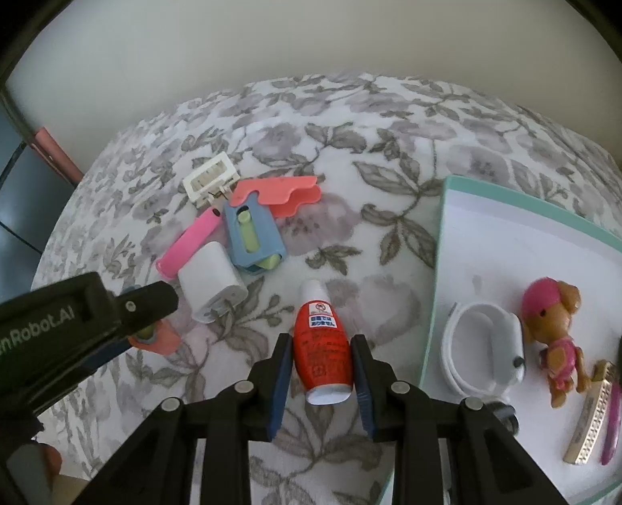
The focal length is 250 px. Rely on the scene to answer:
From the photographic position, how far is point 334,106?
0.866ft

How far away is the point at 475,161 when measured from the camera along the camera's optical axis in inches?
7.01

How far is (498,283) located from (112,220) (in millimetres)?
458

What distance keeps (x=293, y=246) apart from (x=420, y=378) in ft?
0.405

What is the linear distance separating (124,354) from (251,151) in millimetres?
247

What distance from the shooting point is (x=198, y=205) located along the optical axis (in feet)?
0.703

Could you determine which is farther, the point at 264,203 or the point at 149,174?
the point at 149,174

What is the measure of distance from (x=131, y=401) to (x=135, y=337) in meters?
0.122

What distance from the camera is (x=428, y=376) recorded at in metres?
0.117

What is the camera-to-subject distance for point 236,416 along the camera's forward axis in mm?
58

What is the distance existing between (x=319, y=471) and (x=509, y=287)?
172 millimetres

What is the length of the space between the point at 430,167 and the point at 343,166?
0.253ft

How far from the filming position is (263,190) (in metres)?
0.188

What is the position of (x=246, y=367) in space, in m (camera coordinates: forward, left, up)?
(0.147, 0.043, -0.075)

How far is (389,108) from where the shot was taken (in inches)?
9.54

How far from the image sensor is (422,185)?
18.2 cm

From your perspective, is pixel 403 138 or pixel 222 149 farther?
pixel 222 149

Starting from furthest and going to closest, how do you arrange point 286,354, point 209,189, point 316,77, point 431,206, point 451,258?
point 316,77, point 209,189, point 431,206, point 451,258, point 286,354

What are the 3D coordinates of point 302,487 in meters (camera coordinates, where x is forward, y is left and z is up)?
(0.100, 0.007, -0.143)

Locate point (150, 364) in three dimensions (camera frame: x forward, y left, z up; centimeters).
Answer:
(16.2, 13.8, -9.1)

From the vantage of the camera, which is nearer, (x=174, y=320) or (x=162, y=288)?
(x=162, y=288)

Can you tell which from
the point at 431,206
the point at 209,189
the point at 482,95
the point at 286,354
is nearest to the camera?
the point at 286,354

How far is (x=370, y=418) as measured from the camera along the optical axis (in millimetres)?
64
